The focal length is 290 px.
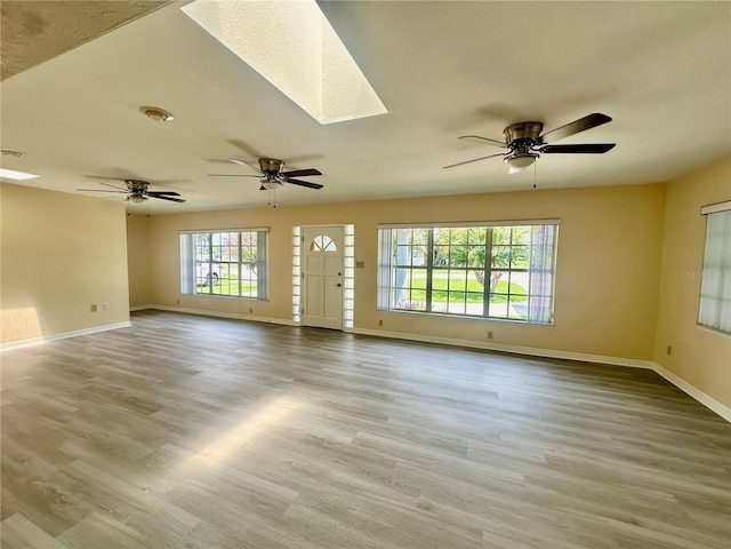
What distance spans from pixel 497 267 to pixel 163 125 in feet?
14.8

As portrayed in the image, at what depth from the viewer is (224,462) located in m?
2.00

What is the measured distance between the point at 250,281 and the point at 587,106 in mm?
6350

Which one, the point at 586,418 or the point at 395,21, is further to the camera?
the point at 586,418

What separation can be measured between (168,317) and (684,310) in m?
8.82

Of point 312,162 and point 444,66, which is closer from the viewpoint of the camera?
point 444,66

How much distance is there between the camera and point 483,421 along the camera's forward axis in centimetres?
254

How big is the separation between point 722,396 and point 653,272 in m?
1.69

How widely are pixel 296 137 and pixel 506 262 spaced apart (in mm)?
3668

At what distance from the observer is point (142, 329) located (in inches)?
215

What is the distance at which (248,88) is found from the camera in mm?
1723

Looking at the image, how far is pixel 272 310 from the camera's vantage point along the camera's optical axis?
628cm

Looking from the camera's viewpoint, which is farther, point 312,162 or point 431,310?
point 431,310

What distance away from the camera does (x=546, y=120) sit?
2.09 m

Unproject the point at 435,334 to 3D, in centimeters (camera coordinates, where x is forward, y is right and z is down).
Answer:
(495, 121, 103)

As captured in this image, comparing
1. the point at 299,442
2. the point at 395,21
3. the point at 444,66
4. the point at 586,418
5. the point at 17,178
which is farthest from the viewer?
the point at 17,178

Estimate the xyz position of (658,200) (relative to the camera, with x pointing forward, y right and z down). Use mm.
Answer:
(3777, 3842, -966)

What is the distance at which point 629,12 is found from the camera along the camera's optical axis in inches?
45.4

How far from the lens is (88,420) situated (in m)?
2.47

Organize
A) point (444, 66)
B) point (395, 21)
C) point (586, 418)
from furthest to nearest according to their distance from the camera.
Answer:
point (586, 418), point (444, 66), point (395, 21)

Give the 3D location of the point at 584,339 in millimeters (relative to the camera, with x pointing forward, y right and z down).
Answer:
(4164, 3162, 933)

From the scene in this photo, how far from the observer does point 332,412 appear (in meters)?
2.66

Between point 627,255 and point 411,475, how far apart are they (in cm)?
416
